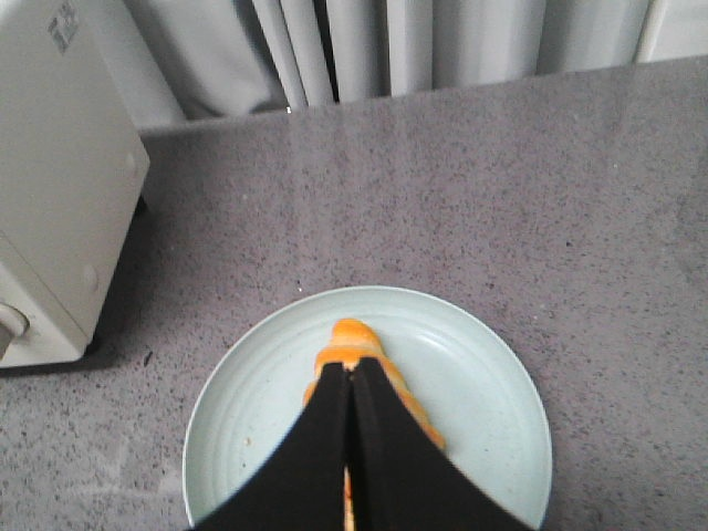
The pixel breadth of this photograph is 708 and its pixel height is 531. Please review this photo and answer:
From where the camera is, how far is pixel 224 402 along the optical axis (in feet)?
1.091

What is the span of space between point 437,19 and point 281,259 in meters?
0.291

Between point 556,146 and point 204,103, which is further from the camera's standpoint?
point 204,103

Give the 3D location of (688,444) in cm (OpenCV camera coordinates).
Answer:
(18.4, 10.6, 30.5)

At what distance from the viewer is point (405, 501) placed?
6.6 cm

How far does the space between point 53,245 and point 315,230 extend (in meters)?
0.193

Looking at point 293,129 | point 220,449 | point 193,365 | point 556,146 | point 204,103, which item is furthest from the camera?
point 204,103

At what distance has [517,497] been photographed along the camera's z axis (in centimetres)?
28.9

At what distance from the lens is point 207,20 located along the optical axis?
0.526 metres

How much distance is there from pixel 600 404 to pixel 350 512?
0.214 m

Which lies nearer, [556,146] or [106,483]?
[106,483]

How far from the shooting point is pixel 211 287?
16.42 inches

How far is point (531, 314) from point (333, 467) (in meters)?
0.322

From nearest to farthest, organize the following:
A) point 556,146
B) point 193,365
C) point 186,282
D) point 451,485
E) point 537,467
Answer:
1. point 451,485
2. point 537,467
3. point 193,365
4. point 186,282
5. point 556,146

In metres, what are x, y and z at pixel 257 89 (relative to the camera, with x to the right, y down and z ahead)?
(-0.108, -0.176, 0.581)

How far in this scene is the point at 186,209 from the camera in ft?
1.583

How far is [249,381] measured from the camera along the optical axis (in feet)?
1.133

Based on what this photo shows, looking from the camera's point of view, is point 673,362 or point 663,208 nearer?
point 673,362

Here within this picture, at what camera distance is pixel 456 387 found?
337 mm

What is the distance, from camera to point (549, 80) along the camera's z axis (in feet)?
1.864

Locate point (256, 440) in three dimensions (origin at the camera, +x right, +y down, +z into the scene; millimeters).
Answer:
(-62, 112, 327)

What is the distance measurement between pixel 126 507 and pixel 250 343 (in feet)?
0.371

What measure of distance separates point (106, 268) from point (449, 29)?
38.8cm
